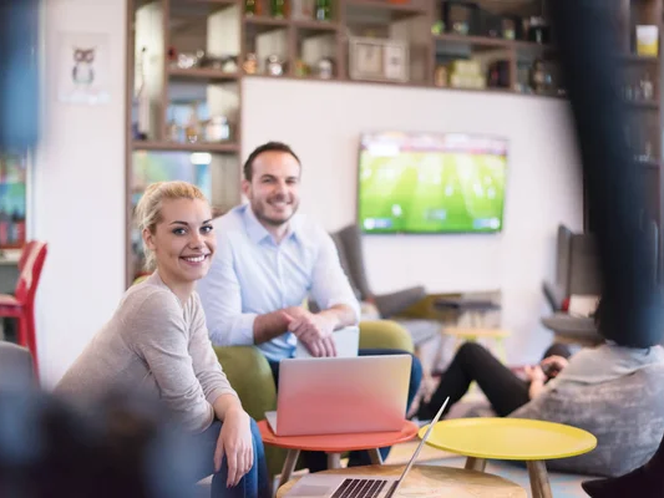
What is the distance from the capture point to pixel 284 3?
472 centimetres

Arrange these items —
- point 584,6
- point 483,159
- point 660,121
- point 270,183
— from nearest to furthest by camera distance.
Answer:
point 584,6
point 660,121
point 270,183
point 483,159

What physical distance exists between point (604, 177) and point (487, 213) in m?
5.00

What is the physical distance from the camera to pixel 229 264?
2.38 meters

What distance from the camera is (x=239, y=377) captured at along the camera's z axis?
2.21 m

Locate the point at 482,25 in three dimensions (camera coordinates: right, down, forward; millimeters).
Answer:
(838, -1243, 5273)

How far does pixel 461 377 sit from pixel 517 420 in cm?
82

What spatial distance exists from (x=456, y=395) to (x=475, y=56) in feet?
9.81

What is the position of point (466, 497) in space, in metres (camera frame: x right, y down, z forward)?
(0.21, 0.39, 1.48)

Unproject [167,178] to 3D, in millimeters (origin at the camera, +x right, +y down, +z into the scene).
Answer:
(-824, -353, 4783)

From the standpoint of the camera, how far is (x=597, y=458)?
250 cm

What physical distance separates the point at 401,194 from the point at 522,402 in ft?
8.23

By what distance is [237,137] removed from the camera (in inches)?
183

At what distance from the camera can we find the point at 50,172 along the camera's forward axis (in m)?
4.23

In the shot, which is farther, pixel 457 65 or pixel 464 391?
pixel 457 65

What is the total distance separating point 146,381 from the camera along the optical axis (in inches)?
60.9

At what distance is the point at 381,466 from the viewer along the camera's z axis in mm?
1663

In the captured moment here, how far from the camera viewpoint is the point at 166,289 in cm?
157

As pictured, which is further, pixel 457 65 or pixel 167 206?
pixel 457 65

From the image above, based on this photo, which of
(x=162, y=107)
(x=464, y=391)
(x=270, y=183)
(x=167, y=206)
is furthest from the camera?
(x=162, y=107)

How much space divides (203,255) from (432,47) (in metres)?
3.69

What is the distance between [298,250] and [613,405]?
2.99 ft

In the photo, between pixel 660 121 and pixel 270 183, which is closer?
pixel 660 121
